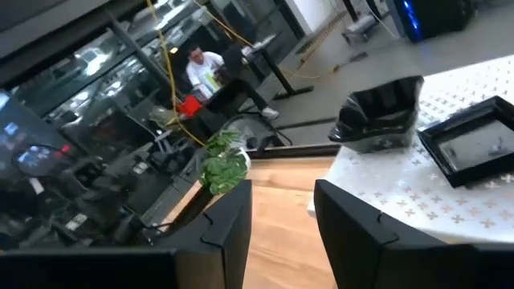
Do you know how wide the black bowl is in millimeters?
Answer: 88 millimetres
